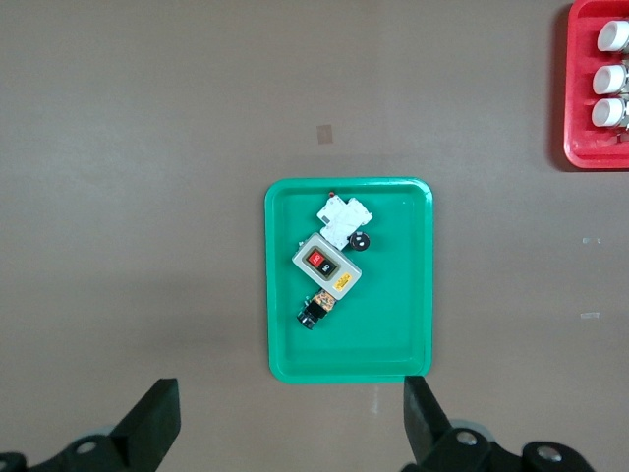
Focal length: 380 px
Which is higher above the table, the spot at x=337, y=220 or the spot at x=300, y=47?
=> the spot at x=337, y=220
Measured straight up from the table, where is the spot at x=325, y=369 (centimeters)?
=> 1.5 centimeters
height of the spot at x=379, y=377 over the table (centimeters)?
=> 2.6 centimeters
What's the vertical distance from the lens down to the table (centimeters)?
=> 62.4 centimeters
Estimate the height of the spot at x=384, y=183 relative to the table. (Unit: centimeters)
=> 2.1 centimeters
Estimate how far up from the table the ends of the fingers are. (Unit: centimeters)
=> 46.5 centimeters
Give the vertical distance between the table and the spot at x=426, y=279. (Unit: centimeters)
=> 2.6 centimeters
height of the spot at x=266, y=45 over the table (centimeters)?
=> 0.0 centimeters
